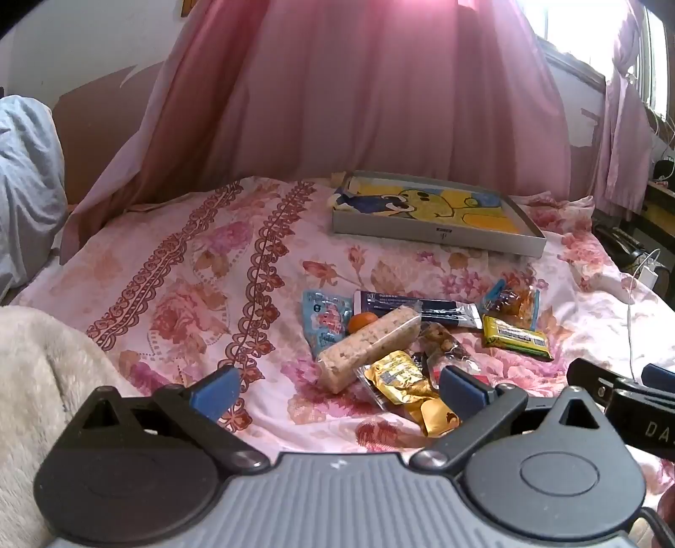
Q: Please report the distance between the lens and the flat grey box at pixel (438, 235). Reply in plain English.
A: Around 44.5 cm.
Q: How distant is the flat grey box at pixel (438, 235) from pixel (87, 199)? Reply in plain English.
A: That's roughly 59.2 cm.
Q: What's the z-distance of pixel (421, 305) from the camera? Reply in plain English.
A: It's 39.3 cm away.
